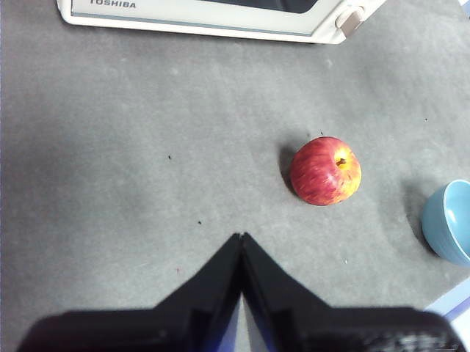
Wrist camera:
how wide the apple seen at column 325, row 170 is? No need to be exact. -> Approx. 8 cm
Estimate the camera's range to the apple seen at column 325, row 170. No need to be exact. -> Approx. 35 cm
